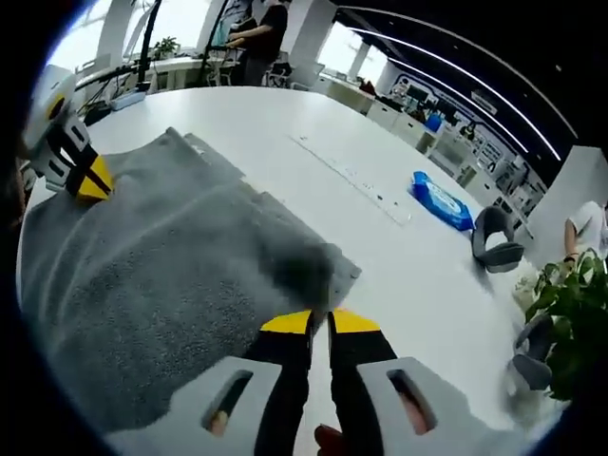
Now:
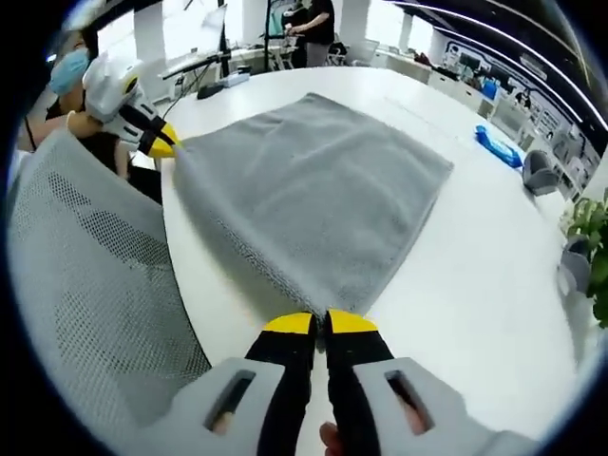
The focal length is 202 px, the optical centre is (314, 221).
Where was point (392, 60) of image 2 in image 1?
[336, 86]
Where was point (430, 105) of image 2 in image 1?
[356, 144]
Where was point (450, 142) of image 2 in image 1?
[368, 214]
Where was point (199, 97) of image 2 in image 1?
[85, 122]
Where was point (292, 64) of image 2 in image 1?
[230, 80]
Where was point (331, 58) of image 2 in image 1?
[273, 78]
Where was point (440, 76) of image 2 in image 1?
[382, 106]
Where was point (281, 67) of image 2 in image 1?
[218, 83]
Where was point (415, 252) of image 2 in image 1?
out of view
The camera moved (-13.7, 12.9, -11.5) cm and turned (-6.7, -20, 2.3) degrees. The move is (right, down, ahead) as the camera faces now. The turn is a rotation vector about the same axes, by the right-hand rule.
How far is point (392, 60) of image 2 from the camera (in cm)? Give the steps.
Same point in image 1: (336, 86)
Lens distortion: too large to triangulate
Depth by eye ~ 219.6 cm
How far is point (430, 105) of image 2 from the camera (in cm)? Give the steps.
Same point in image 1: (356, 144)
Lens distortion: too large to triangulate
Depth by eye ~ 50.9 cm
